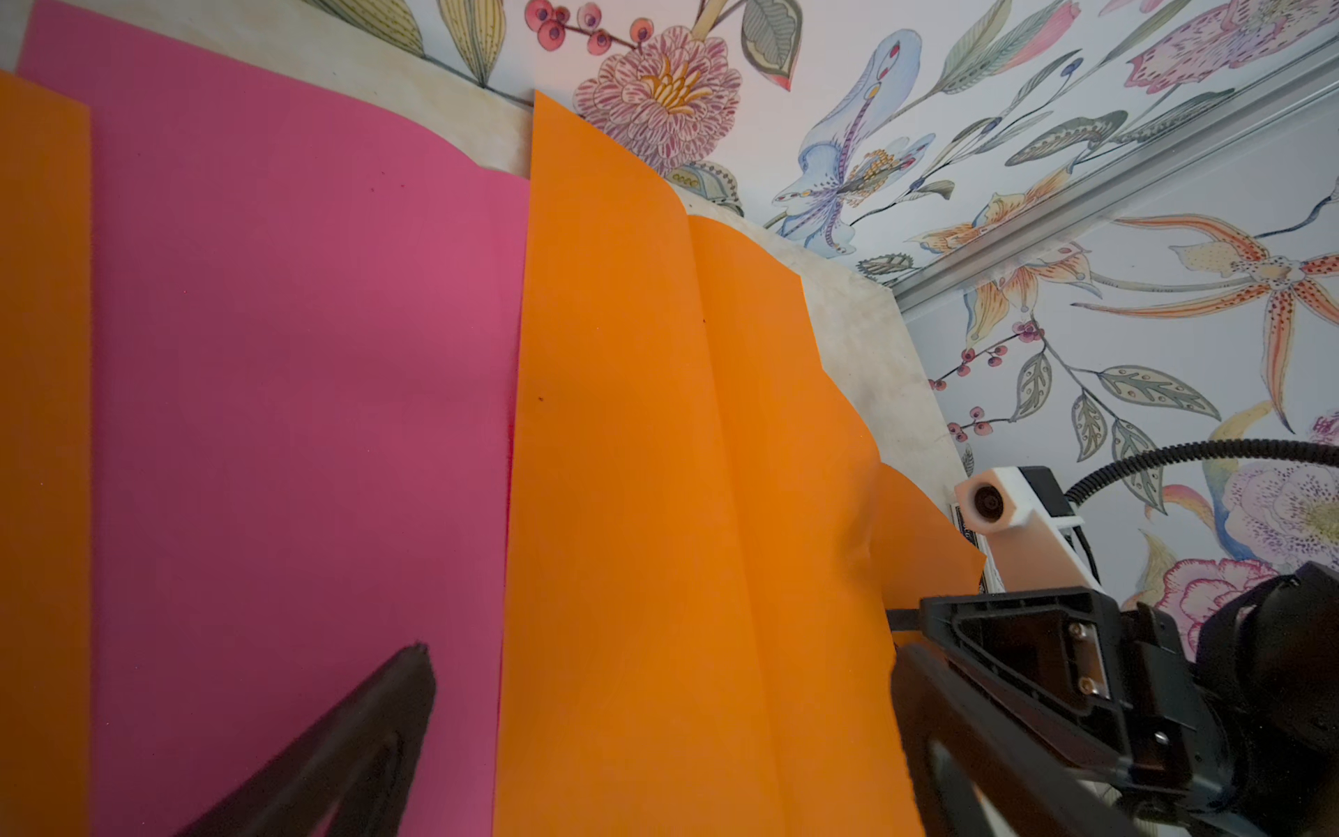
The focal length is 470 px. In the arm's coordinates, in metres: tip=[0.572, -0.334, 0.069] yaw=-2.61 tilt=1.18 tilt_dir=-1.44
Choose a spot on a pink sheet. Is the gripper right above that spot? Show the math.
Pink sheet: pixel (309, 248)
Going straight down, the gripper lands at: (541, 684)
Gap right in the image: about -0.084 m
Gap up in the image: about 0.094 m
Image right, in the arm's axes = (cos(yaw), sin(yaw)) = (cos(-2.61), sin(-2.61)) = (-0.862, -0.507)
Image up, in the arm's axes = (-sin(yaw), cos(yaw)) = (0.507, -0.862)
Move = gap right * image right + gap up * image up = -0.084 * (-0.862, -0.507) + 0.094 * (0.507, -0.862) = (0.120, -0.038) m
New position = tip + move = (0.572, -0.334) + (0.120, -0.038) = (0.692, -0.372) m
Distance to move = sqrt(0.120^2 + (-0.038)^2) = 0.126 m
Lined up (within 0.02 m)? 0.126 >= 0.02, so no
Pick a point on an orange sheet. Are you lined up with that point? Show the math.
Orange sheet: pixel (699, 643)
Going straight down, the gripper lands at: (541, 684)
Gap right in the image: about 0.061 m
Gap up in the image: about 0.014 m
Image right, in the arm's axes = (cos(yaw), sin(yaw)) = (cos(-2.61), sin(-2.61)) = (-0.862, -0.507)
Image up, in the arm's axes = (-sin(yaw), cos(yaw)) = (0.507, -0.862)
Move = gap right * image right + gap up * image up = 0.061 * (-0.862, -0.507) + 0.014 * (0.507, -0.862) = (-0.045, -0.043) m
New position = tip + move = (0.572, -0.334) + (-0.045, -0.043) = (0.527, -0.377) m
Distance to move = sqrt((-0.045)^2 + (-0.043)^2) = 0.062 m
Lined up (within 0.02 m)? 0.062 >= 0.02, so no
